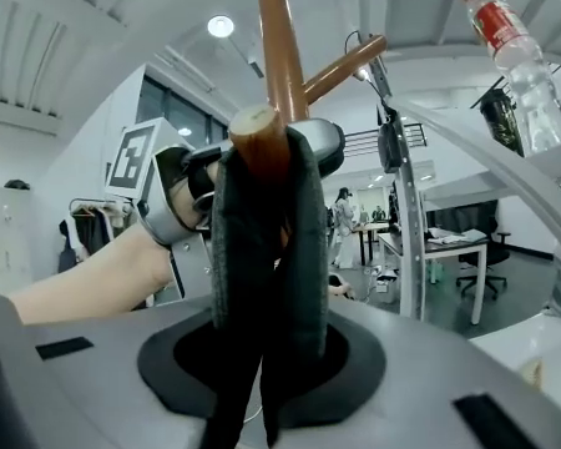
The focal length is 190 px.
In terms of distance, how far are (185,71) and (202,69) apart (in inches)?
17.23

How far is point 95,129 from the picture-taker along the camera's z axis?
70.61 inches

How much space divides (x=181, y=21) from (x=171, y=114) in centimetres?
374.4

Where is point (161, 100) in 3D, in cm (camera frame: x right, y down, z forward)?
(-272.0, -273.8, 319.9)

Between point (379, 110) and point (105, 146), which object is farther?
point (105, 146)

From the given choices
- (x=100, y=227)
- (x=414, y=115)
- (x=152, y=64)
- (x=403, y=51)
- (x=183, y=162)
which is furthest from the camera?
(x=152, y=64)

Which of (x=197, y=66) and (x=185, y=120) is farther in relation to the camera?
(x=185, y=120)

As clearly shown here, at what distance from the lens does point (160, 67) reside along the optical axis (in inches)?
105.12

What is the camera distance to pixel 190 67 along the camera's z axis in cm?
302.1

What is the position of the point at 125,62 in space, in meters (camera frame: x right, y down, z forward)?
(-1.173, -1.165, 0.816)

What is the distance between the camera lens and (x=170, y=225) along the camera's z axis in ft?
0.386

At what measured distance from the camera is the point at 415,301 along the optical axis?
1.432 ft

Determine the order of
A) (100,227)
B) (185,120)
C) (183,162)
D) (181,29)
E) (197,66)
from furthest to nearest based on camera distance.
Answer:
1. (185,120)
2. (197,66)
3. (100,227)
4. (181,29)
5. (183,162)

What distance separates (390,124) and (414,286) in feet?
1.334

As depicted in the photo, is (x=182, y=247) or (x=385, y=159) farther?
(x=385, y=159)

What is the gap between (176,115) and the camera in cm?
367.4

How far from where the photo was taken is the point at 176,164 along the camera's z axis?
117 millimetres

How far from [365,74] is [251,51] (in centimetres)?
438.7

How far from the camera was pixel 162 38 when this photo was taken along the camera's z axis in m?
0.722

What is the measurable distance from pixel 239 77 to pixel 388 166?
499.2 centimetres

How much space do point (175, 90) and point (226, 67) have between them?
54.03 inches

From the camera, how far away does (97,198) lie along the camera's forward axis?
78.23 inches

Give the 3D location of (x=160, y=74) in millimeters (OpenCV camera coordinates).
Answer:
(-2607, -3157, 2780)
